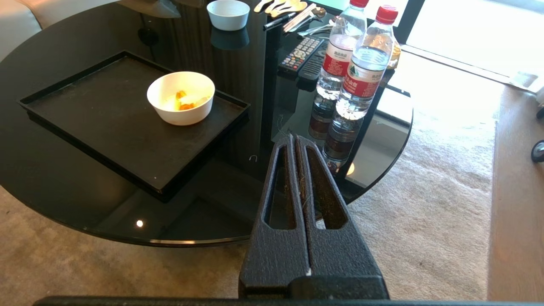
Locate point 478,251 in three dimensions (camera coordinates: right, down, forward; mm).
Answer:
(660, 311, 871)

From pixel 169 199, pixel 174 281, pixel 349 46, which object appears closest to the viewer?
pixel 169 199

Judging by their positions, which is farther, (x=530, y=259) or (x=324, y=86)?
(x=530, y=259)

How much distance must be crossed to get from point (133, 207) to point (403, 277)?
0.760 m

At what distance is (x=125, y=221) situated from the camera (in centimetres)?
38.6

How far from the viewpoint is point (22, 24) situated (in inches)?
34.44

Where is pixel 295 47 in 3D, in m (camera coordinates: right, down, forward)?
(0.062, -0.301, 0.760)

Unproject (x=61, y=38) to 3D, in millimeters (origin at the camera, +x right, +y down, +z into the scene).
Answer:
(-543, -301, 692)

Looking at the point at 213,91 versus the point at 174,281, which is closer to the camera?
the point at 213,91

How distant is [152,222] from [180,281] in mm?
436

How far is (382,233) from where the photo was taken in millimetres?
889

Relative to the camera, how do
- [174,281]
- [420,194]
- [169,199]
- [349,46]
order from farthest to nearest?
[420,194]
[174,281]
[349,46]
[169,199]

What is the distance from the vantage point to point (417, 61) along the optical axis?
165.9 centimetres

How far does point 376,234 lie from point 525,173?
2.562 feet

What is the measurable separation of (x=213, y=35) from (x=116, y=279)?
0.720m

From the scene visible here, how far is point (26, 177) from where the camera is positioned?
1.372ft

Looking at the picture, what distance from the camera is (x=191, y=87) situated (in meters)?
0.551

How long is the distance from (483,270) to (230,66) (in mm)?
955

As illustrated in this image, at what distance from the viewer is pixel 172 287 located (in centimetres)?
72.6

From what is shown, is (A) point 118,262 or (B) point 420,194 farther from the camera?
(B) point 420,194

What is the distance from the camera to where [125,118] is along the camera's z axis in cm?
50.8

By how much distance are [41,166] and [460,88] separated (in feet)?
5.952

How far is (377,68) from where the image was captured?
1.562 feet
